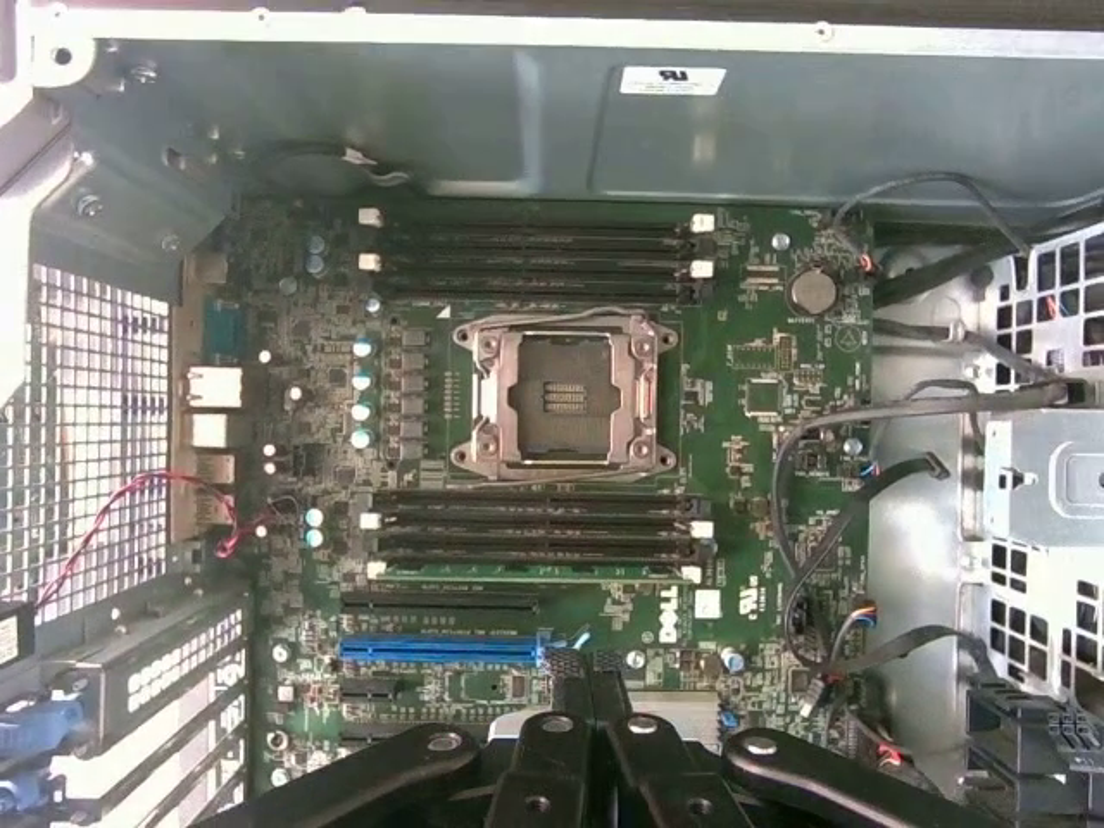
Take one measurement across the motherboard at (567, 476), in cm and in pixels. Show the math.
Real size ≈ 25.0 cm
Edge pixels: (238, 496), (770, 464)
Size in pixels = sqrt((770 - 238)^2 + (496 - 464)^2) = 533 px
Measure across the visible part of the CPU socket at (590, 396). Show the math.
Real size ≈ 8.5 cm
Edge pixels: (474, 395), (657, 398)
Size in pixels = sqrt((657 - 474)^2 + (398 - 395)^2) = 183 px
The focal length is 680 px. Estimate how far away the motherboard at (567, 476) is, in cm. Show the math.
Depth = focal length * real size / size in pixels = 680 * 25.0 / 533 = 31.9 cm
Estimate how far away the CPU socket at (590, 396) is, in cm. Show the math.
Depth = focal length * real size / size in pixels = 680 * 8.5 / 183 = 31.6 cm
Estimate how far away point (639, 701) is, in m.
0.315
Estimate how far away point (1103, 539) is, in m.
0.239
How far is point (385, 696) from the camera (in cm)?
31.3
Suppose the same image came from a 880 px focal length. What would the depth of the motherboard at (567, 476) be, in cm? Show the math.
Depth = focal length * real size / size in pixels = 880 * 25.0 / 533 = 41.3 cm
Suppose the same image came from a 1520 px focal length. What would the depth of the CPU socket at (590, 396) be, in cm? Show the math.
Depth = focal length * real size / size in pixels = 1520 * 8.5 / 183 = 70.6 cm
